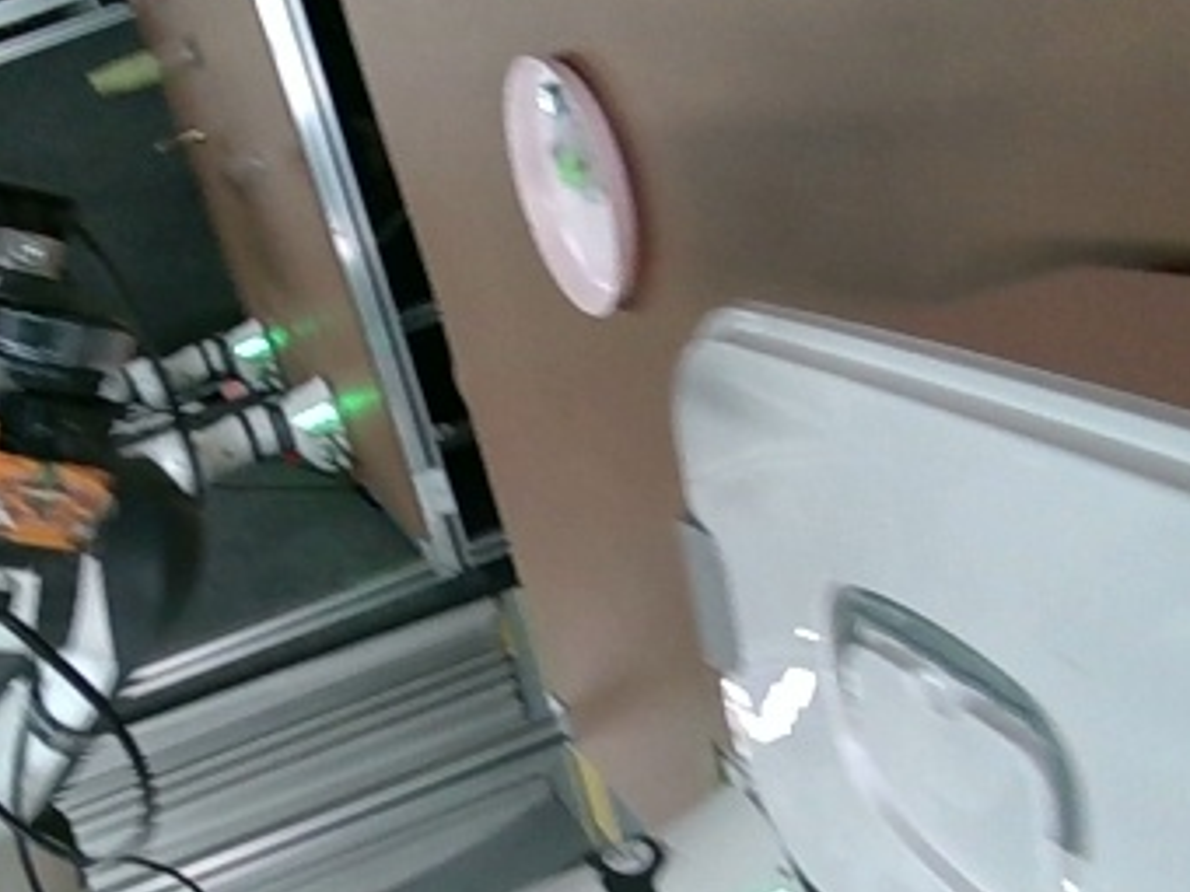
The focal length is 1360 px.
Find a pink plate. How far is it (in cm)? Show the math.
Pixel: (572, 180)
Endpoints: (530, 57), (614, 310)
Span in the image = sqrt((614 - 530)^2 + (310 - 57)^2) = 267 px
Actual span: about 18.1 cm
Depth = focal length * actual span / span in the image = 1360 * 18.1 / 267 = 92.2 cm
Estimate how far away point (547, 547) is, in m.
1.484
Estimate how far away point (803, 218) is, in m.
0.675
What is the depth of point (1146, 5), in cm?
41.9
